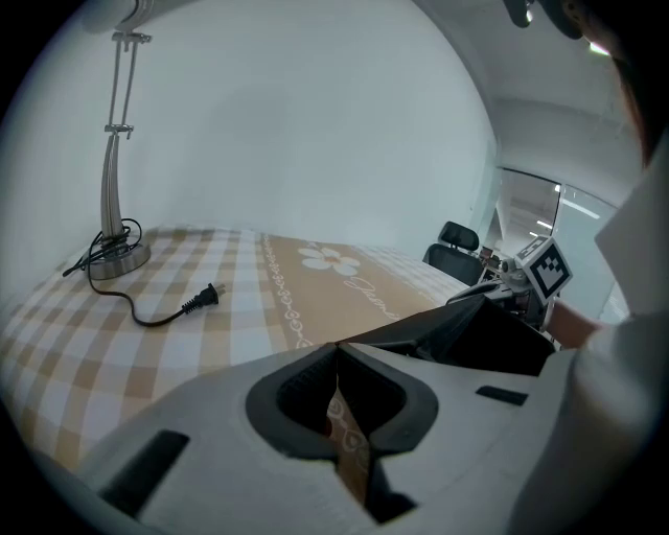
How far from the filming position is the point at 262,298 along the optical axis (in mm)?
217

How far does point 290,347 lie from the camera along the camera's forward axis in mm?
155

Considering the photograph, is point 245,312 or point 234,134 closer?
point 245,312

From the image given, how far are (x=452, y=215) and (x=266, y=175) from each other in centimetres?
132.2

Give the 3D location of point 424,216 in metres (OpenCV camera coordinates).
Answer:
(0.553, -0.306, 0.859)

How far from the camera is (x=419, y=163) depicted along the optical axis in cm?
65.7

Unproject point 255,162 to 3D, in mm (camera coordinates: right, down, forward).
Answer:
(-222, -294, 367)

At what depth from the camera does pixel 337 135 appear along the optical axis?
43.1 cm

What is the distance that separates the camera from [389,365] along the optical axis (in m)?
0.073

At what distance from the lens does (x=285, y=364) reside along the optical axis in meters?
0.074

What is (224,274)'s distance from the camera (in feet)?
0.796

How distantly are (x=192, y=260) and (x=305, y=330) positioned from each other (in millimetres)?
268

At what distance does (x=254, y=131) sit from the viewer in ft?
1.060

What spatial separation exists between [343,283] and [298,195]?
1.092 feet

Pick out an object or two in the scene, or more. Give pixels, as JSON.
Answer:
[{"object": "box", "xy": [469, 333]}]

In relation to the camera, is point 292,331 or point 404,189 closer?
point 292,331

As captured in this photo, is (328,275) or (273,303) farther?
(328,275)

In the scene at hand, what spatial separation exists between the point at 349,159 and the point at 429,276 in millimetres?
502
